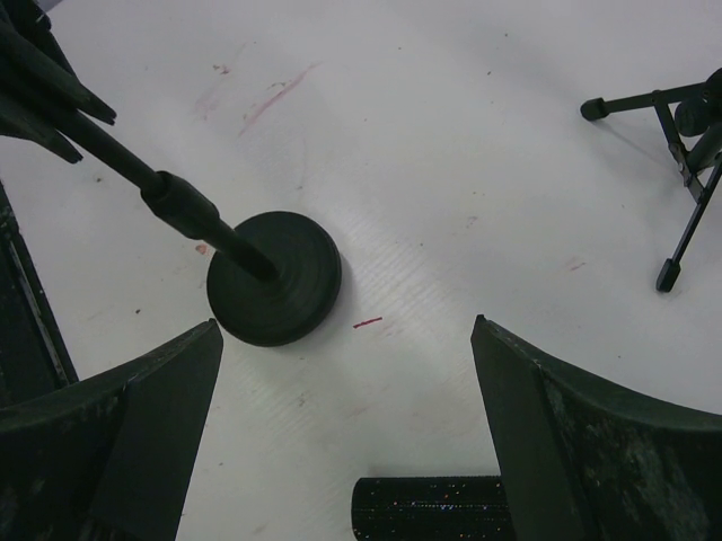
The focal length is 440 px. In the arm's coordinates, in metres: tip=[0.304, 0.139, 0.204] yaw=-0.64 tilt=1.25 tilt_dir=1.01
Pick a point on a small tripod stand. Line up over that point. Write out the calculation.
Small tripod stand: at (697, 117)
Spot straight below the gripper: (414, 392)
Offset right in the image ≈ 0.182 m
Offset up in the image ≈ 0.138 m
Image right, in the arm's axes = (cos(yaw), sin(yaw)) = (cos(-0.64), sin(-0.64)) = (0.802, -0.597)
Image up, in the arm's axes = (-sin(yaw), cos(yaw)) = (0.597, 0.802)
Move = offset right × image right + offset up × image up = 0.182 × (0.802, -0.597) + 0.138 × (0.597, 0.802) = (0.228, 0.002) m
Goal = tip + move = (0.304, 0.139) + (0.228, 0.002) = (0.532, 0.141) m
Length of the move = √(0.228² + 0.002²) = 0.228 m
Already lined up (within 0.02 m)? 0.228 ≥ 0.02, so no
